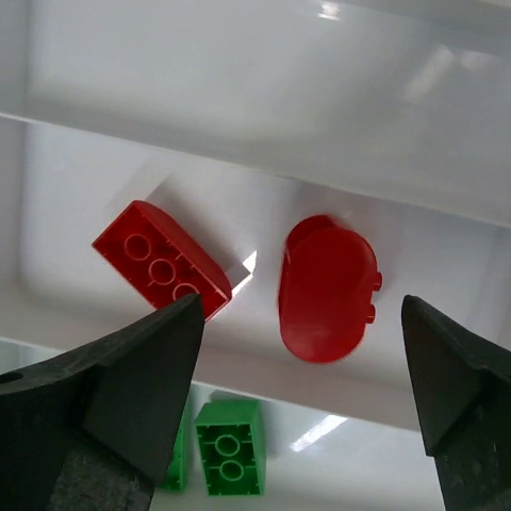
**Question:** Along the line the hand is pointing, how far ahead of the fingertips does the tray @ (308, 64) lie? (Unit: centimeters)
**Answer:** 10.8cm

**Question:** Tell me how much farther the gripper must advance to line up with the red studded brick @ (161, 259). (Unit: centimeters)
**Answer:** 4.0cm

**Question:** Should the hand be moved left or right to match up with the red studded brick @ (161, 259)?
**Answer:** left

